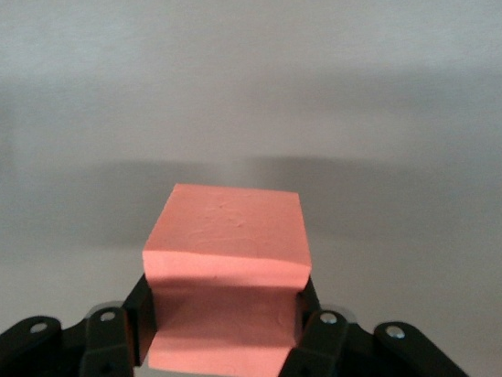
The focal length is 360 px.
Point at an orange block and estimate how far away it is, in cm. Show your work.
Pixel: (227, 264)
Edges: (145, 275), (302, 286)
Size in the image = √((302 - 145)² + (286 - 275)²) = 157 px
Real size ≈ 5.9 cm
Depth = focal length × real size / size in the image = 360 × 5.9 / 157 = 13.5 cm
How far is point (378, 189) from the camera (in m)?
0.291
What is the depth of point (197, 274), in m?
0.129
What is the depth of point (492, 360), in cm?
33.7
